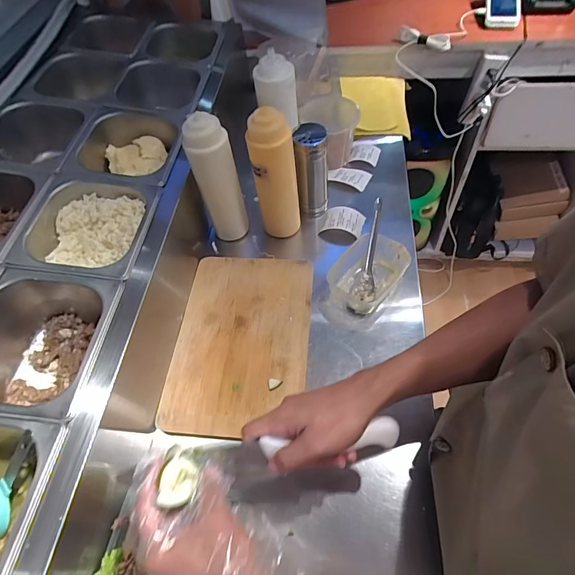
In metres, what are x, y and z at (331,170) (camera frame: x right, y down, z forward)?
(0.092, -0.243, 0.794)

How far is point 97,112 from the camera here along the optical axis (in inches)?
26.44

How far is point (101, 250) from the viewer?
559mm

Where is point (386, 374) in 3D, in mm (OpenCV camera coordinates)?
(94, 83, 365)

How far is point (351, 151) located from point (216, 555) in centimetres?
73.0

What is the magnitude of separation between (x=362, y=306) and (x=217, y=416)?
26.5cm

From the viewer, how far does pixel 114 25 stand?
2.864ft

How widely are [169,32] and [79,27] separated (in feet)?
0.67

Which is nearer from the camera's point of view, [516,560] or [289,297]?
[516,560]

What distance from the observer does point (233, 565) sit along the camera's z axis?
0.28 metres

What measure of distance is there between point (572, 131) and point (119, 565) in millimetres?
1403

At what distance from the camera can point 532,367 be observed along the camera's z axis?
0.956 ft

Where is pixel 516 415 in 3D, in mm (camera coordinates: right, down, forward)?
(170, 96, 285)

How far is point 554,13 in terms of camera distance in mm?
947

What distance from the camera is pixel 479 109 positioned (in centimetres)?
101.2

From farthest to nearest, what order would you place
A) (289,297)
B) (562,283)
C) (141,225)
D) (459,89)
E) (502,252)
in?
(502,252) → (459,89) → (289,297) → (141,225) → (562,283)

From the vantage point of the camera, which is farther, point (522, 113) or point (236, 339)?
point (522, 113)

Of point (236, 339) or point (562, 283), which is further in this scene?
point (236, 339)

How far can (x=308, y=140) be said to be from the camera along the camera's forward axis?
618 millimetres

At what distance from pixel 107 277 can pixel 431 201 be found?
118.1 centimetres

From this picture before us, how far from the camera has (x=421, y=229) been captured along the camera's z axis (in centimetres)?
144.7

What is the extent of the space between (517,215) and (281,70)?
3.688ft

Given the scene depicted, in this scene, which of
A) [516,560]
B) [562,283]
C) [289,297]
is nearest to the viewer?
[516,560]
